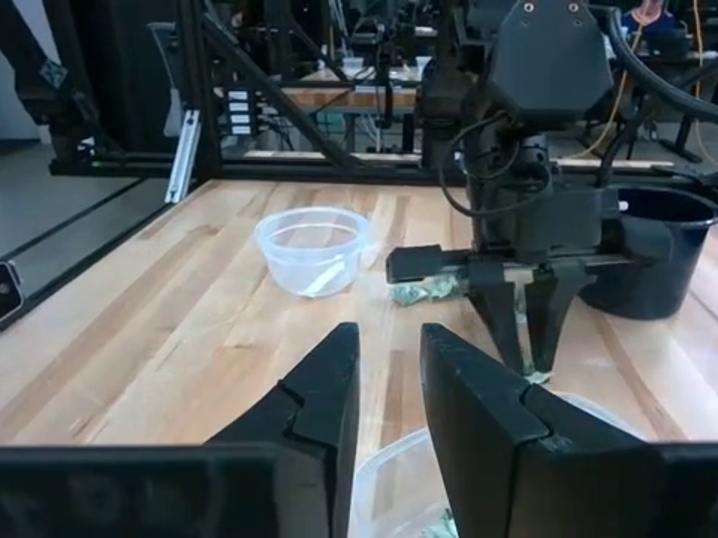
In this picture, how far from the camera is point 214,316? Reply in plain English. About 0.430m from the camera.
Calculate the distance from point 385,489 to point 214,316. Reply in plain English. My estimate is 0.227m.
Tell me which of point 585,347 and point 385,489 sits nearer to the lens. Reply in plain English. Point 385,489 is closer to the camera.
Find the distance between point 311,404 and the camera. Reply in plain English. Depth: 0.069m.
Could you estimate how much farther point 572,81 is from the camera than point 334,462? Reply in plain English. The gap is 0.176m.
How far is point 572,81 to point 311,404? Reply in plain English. The distance is about 0.230m.
